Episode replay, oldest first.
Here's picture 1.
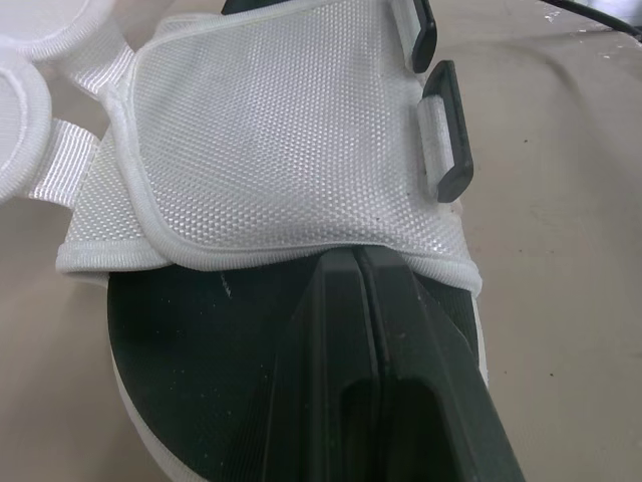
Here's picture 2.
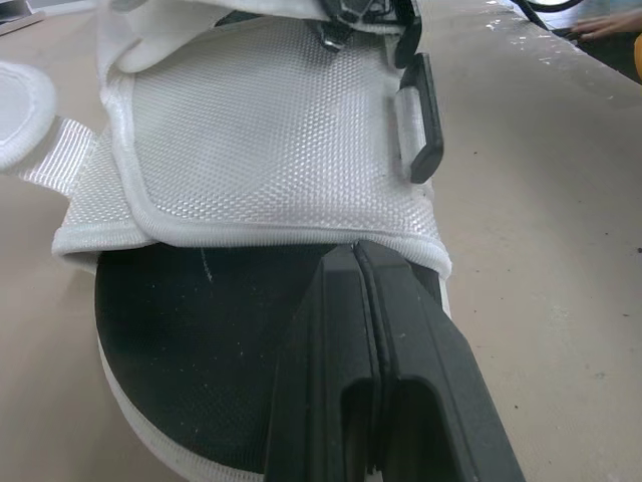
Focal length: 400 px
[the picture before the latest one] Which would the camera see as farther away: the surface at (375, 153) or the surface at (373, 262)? surface at (375, 153)
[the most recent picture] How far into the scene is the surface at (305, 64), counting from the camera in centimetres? 11.8
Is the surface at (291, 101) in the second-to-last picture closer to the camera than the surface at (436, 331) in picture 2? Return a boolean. False
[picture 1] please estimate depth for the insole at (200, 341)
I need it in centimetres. 9.7
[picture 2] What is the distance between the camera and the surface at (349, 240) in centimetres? 9.8
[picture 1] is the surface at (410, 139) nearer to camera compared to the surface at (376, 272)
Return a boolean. False
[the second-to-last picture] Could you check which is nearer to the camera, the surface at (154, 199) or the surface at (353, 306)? surface at (353, 306)
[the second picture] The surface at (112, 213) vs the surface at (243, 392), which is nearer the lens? surface at (243, 392)
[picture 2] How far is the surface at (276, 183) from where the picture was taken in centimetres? 10.3
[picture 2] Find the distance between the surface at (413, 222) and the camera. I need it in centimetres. 10.1
